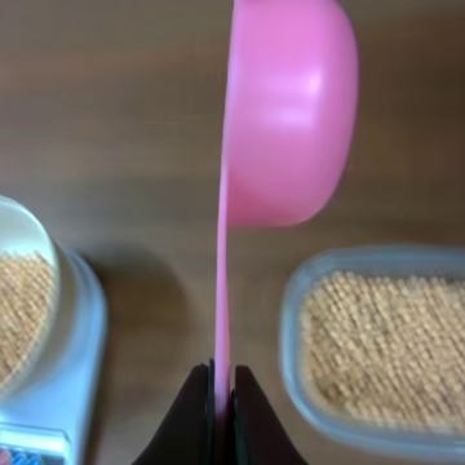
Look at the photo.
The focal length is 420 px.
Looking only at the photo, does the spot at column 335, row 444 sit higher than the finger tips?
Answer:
No.
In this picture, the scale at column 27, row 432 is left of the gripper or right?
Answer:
That's left.
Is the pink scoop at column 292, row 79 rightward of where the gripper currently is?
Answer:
yes
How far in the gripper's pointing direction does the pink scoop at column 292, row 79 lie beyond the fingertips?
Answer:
About 3.5 centimetres along the axis.
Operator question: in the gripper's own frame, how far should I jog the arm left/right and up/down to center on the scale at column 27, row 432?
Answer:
The alignment correction needed for the scale at column 27, row 432 in the tool frame is 15.7 centimetres to the left and 21.3 centimetres down.
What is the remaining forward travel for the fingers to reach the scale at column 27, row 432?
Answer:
Estimated 16.3 centimetres.
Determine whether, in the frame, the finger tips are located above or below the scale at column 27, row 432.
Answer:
In the frame, the finger tips are above the scale at column 27, row 432.
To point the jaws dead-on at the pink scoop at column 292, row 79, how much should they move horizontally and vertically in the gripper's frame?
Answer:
The gripper should go 1.7 centimetres to the right and 6.3 centimetres up.
